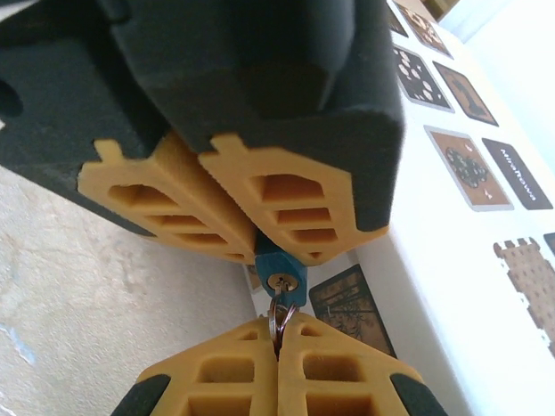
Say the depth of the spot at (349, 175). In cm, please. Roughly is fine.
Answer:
5 centimetres
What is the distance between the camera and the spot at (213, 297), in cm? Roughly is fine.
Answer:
16 centimetres
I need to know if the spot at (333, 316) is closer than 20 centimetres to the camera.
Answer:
Yes
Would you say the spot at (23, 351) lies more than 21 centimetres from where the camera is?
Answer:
No
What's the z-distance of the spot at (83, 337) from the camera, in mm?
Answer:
132 millimetres
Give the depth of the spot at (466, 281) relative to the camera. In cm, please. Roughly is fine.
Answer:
11 centimetres
